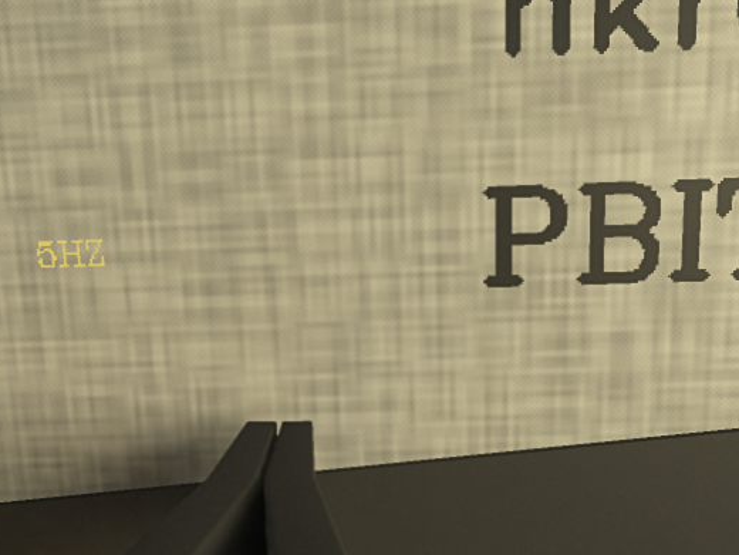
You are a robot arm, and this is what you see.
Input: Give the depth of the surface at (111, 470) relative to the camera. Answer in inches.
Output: roughly 4.8 in
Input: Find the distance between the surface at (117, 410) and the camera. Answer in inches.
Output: roughly 4.7 in
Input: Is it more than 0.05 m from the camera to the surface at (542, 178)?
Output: yes
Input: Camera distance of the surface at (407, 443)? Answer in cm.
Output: roughly 12.1 cm
